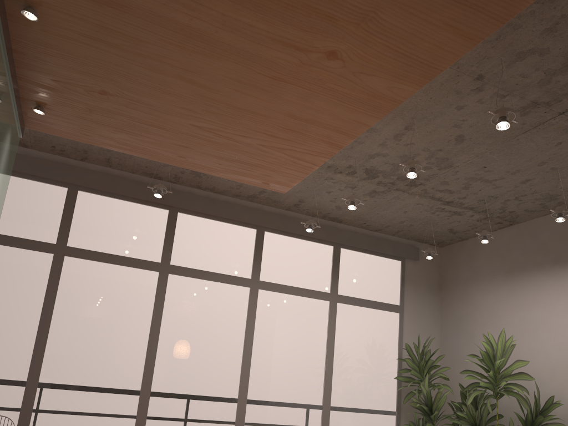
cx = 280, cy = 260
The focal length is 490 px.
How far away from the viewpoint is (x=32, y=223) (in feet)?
15.5

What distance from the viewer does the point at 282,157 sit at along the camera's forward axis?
2779mm

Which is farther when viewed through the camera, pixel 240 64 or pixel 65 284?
pixel 65 284

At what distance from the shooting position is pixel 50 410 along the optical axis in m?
4.49

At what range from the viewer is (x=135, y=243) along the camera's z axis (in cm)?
508

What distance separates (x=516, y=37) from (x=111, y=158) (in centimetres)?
370

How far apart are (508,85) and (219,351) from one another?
3630mm

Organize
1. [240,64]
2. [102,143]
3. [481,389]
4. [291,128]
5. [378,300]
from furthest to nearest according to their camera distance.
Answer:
[378,300] → [481,389] → [102,143] → [291,128] → [240,64]

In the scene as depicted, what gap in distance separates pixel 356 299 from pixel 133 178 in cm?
295

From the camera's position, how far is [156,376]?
4.92m

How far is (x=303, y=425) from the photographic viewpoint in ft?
17.9

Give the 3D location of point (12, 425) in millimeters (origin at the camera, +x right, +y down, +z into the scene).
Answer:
(-2382, 1468, 4350)

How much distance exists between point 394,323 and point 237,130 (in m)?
4.28

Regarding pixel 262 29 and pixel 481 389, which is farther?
pixel 481 389

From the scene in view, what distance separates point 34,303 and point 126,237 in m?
1.07

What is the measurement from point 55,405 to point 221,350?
166cm

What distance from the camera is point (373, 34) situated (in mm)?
1759

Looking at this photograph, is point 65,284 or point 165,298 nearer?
point 65,284

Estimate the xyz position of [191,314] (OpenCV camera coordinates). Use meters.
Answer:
(-0.95, 0.57, 5.18)

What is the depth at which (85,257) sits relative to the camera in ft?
15.9

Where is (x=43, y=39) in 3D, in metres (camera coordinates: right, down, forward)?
(-0.95, -0.89, 1.96)

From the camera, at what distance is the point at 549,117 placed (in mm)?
3508

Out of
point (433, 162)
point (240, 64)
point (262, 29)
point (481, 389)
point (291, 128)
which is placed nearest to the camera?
point (262, 29)
